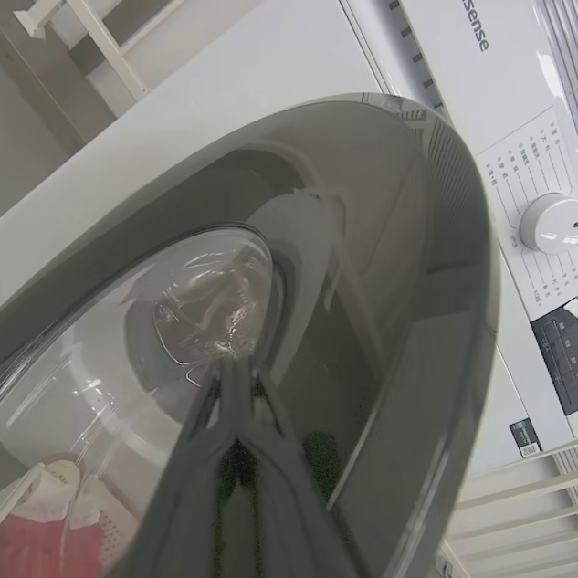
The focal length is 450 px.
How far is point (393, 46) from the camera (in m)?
0.353
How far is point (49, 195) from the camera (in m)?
0.437
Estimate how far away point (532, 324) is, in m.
0.460
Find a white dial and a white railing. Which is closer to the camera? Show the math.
White dial: at (550, 222), depth ≈ 39.2 cm
White railing: at (565, 496), depth ≈ 159.7 cm
Depths: 39.2 < 159.7
Closer to the camera: white dial
